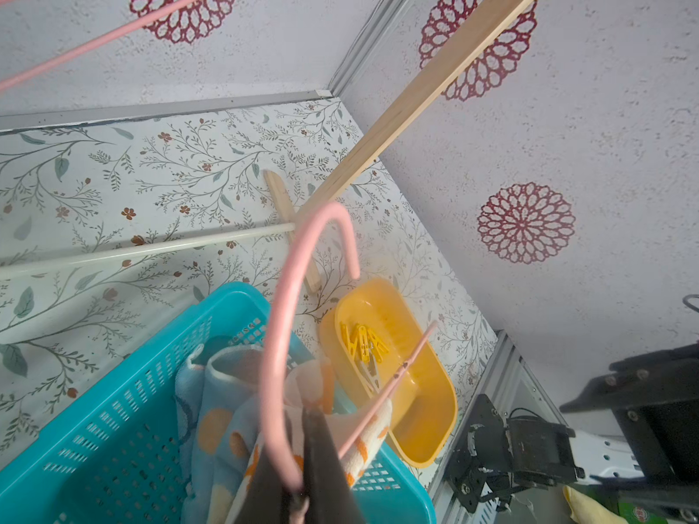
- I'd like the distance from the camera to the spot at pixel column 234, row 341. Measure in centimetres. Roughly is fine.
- 34 cm
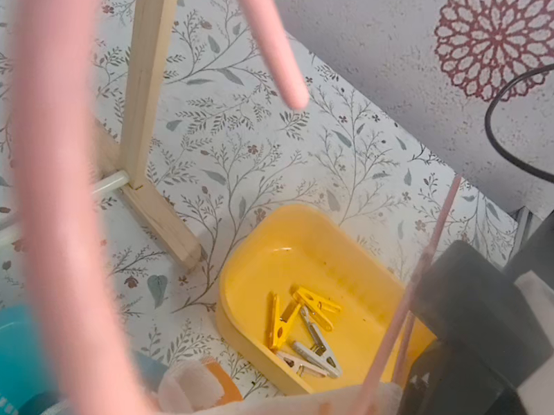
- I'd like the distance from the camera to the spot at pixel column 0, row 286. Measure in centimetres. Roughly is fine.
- 41 cm
